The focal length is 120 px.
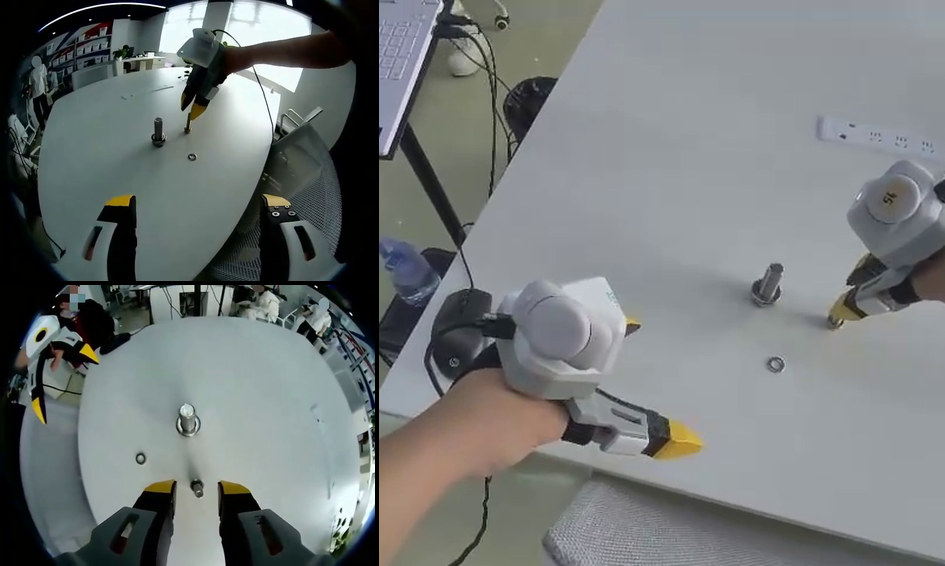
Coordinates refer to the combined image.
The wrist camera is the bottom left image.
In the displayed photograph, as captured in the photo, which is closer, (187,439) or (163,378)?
(187,439)

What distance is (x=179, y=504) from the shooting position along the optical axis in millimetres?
166

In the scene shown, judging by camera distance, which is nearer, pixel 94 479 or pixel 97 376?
pixel 94 479

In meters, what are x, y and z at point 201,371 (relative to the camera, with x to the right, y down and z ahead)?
(0.019, -0.116, 0.234)

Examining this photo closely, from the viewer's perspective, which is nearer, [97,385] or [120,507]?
[120,507]

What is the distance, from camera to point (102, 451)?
0.612ft

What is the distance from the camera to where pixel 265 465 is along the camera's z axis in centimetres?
18.3

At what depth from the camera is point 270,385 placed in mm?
229

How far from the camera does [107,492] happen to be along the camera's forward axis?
16.6cm

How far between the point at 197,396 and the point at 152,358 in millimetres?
147

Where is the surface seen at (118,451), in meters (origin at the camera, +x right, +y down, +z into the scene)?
(-0.127, 0.040, 0.188)

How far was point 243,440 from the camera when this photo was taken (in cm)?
19.5

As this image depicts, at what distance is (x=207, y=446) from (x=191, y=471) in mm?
45

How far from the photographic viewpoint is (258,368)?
0.242 m

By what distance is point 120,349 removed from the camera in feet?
0.870

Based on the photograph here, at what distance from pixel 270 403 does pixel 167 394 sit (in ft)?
0.679

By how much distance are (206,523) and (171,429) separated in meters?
0.167
